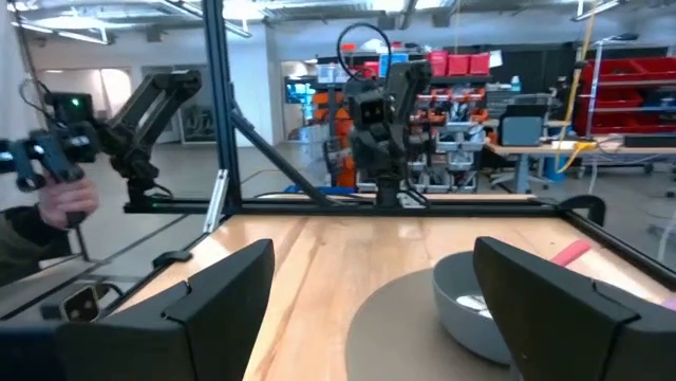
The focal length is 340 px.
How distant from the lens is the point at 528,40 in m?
4.51

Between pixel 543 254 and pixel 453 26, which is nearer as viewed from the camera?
pixel 543 254

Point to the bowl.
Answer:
(477, 303)

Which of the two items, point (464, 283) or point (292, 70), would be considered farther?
point (292, 70)

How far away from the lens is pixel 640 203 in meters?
3.20

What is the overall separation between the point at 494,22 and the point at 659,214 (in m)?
3.06

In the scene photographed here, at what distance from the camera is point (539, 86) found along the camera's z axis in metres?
3.99

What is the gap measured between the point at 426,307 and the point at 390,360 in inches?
4.15

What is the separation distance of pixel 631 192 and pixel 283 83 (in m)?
4.57

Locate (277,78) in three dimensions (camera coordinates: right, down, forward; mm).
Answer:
(-944, -1731, 5209)

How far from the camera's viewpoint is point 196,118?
4778 mm

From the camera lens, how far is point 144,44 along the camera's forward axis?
4.79m

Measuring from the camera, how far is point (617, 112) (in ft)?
11.50

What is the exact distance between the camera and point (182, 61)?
4891mm

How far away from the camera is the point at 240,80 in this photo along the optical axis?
5145mm

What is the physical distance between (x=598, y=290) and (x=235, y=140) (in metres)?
0.78

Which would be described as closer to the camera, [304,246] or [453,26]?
[304,246]

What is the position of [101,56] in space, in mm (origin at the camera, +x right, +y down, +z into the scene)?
(-3298, -1885, 4703)
